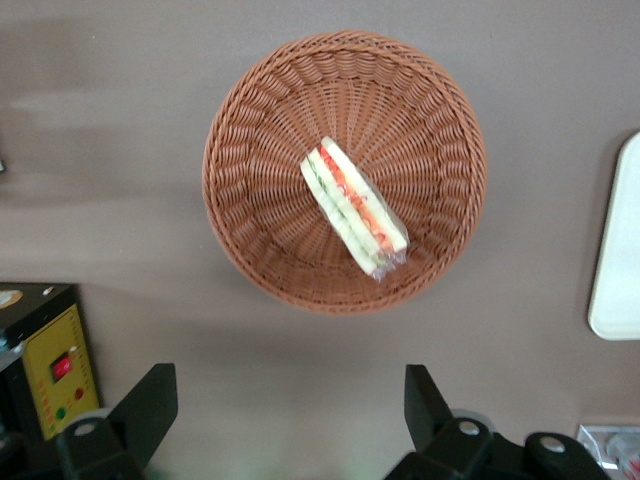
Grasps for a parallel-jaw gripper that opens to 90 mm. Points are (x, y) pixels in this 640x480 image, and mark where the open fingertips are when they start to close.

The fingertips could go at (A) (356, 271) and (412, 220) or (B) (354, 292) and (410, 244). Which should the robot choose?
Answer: A

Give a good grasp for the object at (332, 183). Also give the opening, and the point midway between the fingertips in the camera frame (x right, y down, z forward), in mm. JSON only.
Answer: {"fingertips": [[328, 249], [418, 240]], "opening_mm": 86, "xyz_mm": [48, 0, 370]}

